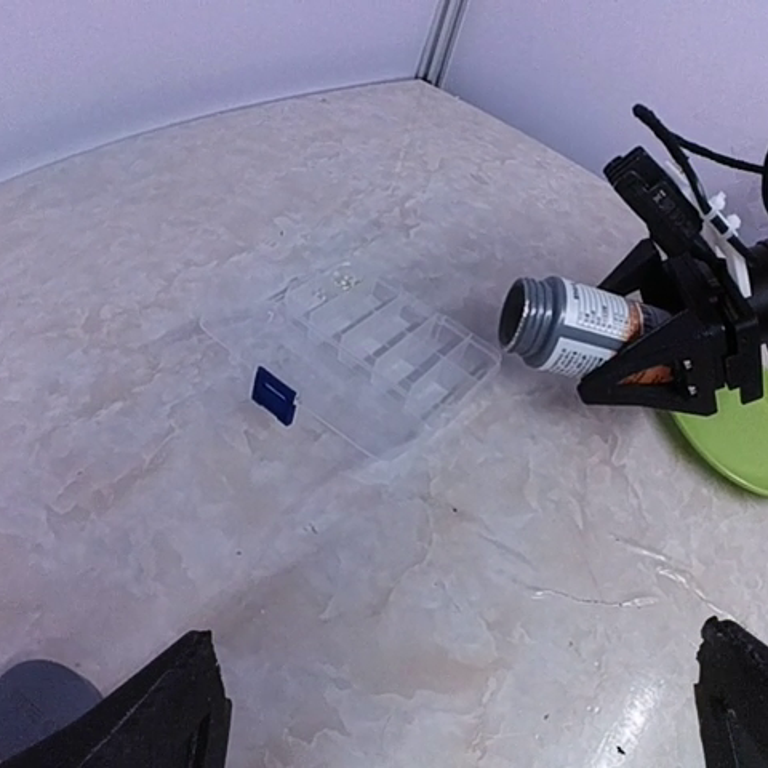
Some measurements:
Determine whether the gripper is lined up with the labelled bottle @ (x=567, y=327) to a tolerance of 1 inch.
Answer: No.
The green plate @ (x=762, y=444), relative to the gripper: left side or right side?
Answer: The answer is right.
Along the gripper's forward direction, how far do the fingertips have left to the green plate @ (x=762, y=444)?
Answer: 10.2 inches in the pointing direction.
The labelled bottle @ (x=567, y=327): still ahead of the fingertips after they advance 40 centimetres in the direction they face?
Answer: No.
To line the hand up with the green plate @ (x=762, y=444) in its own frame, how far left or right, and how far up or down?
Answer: Move 9.2 inches right and 4.8 inches down.
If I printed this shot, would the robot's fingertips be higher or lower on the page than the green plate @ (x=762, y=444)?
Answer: The robot's fingertips are lower in the shot.
